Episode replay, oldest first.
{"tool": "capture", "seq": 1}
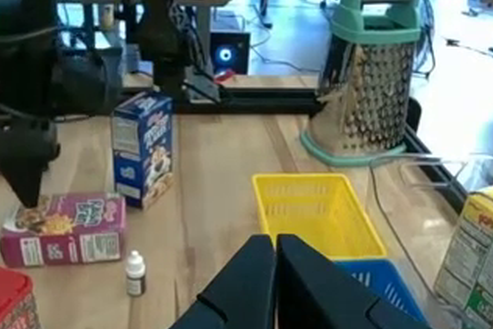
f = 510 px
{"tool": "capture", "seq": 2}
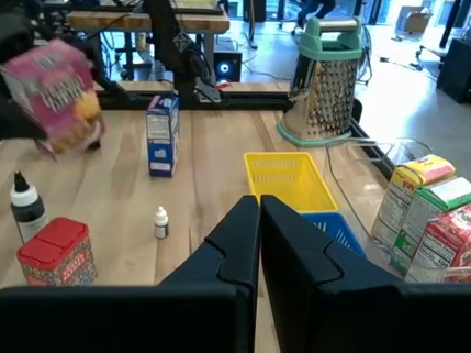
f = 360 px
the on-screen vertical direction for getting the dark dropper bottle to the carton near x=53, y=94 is up
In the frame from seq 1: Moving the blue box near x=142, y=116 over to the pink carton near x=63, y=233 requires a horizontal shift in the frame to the left.
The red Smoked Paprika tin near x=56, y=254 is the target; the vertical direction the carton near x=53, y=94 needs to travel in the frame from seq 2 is down.
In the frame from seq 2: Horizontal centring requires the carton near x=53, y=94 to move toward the right.
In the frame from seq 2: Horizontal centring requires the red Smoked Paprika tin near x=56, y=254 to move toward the right.
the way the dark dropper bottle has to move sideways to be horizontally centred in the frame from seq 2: right.
